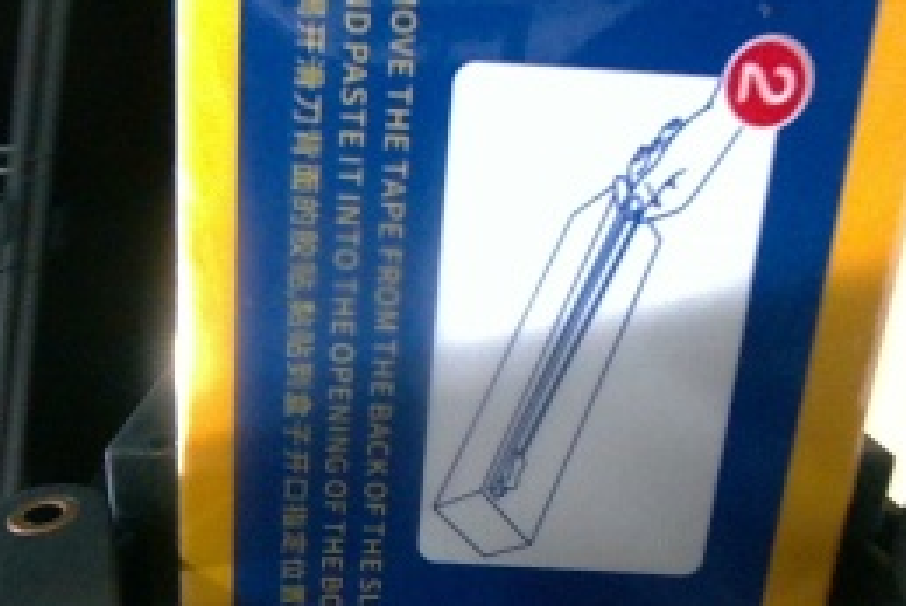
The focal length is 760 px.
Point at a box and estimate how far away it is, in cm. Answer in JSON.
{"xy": [550, 134], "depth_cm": 6.4}
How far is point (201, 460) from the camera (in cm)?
7.1
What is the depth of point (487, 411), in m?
0.070
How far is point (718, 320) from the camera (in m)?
0.068
